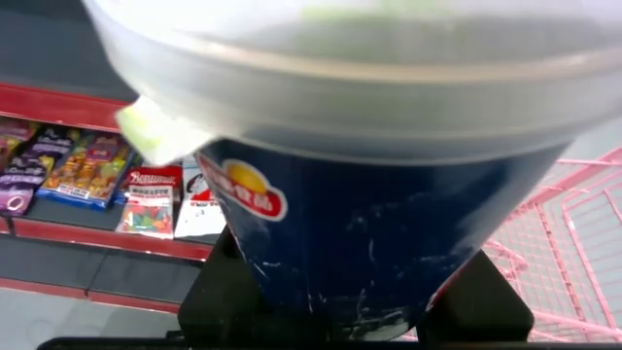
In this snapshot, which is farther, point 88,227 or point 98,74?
point 88,227

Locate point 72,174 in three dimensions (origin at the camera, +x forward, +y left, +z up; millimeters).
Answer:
(745, 558, 4)

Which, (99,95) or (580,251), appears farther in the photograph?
(580,251)

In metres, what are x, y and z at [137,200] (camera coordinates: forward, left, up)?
(0.728, 0.395, -0.057)

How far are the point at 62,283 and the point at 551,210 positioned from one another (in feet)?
4.699

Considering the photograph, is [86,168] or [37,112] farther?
[86,168]

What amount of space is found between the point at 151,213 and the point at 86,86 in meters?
0.401

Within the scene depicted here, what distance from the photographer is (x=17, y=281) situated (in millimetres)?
1015

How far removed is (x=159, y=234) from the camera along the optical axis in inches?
27.95

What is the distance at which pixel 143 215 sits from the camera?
720 mm

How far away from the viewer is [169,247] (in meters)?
0.723

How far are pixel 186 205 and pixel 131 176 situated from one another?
15.5 centimetres

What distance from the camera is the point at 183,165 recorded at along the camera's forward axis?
75.5 cm

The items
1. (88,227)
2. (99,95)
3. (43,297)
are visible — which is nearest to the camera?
(99,95)

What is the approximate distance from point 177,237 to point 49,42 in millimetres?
432

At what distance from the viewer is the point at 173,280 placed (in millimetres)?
1051

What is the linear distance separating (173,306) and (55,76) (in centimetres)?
82.8

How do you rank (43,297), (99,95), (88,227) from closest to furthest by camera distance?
(99,95)
(88,227)
(43,297)

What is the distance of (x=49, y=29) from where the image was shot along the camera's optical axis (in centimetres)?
44.8

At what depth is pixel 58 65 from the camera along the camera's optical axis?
15.84 inches

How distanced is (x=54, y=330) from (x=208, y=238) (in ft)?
2.332

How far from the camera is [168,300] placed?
40.16 inches

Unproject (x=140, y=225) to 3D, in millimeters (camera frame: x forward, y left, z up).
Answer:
(713, 380, -110)
